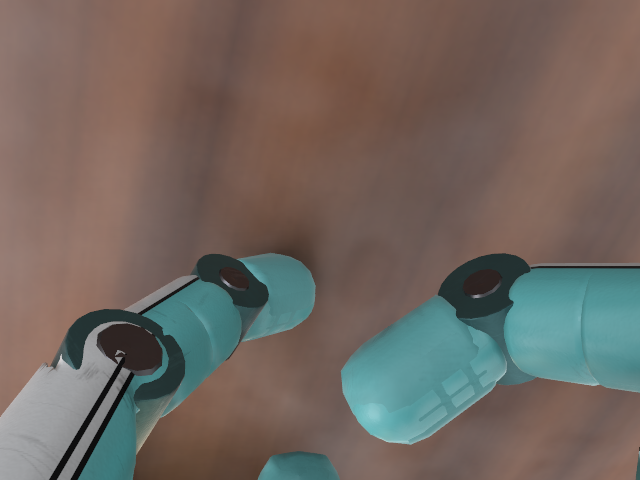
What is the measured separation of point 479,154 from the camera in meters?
0.134

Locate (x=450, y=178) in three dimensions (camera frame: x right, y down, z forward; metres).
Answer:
(0.032, -0.015, 0.137)

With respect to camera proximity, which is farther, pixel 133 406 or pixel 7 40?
pixel 7 40

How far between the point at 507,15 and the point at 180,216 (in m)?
0.087

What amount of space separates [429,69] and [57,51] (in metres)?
0.079

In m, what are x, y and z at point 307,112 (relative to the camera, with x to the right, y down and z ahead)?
(-0.003, -0.029, 0.126)

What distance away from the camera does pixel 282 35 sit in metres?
0.118

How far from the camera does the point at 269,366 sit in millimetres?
162

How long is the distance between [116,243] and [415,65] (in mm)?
83

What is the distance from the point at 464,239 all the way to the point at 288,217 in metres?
0.046

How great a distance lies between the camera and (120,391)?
0.075 metres

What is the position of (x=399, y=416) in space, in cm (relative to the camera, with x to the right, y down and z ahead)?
(1.3, 2.9, 9.0)

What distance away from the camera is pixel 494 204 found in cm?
14.1

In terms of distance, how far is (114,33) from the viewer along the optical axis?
0.379 ft

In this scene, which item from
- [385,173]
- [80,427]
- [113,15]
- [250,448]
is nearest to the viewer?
[80,427]

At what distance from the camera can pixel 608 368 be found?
79mm

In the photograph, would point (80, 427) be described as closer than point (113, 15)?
Yes

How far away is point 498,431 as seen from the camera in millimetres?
182

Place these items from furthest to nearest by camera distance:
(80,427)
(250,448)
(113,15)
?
(250,448) > (113,15) > (80,427)

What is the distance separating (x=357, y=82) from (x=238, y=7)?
3.0 cm

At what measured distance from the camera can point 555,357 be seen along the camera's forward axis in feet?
0.277

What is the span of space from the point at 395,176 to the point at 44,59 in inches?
3.21

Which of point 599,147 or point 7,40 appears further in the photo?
point 599,147
